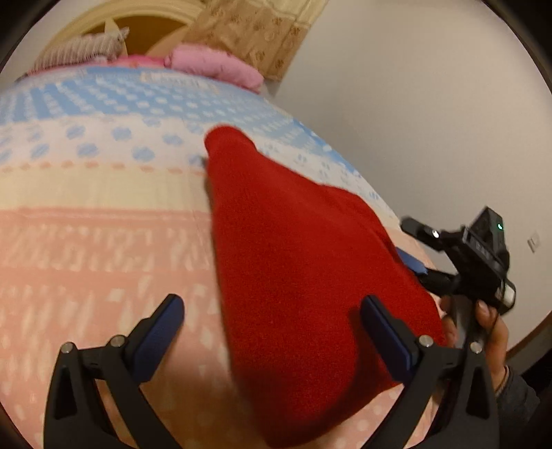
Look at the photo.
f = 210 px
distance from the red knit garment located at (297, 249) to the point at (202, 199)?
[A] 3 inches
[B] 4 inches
B

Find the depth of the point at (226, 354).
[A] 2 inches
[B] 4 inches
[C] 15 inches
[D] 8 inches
B

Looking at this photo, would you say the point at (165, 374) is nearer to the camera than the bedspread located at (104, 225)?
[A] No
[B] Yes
B

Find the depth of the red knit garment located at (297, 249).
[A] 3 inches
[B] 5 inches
B

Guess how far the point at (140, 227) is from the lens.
5 inches

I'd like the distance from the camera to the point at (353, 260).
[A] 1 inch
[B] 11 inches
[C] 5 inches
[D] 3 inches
C

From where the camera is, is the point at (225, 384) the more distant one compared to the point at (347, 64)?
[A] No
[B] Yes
A

